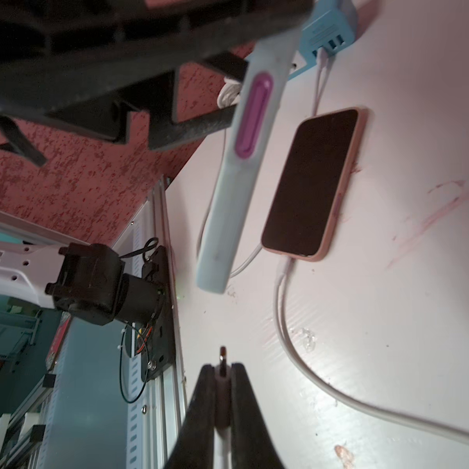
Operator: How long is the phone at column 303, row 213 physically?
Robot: Approximately 5.8 in.
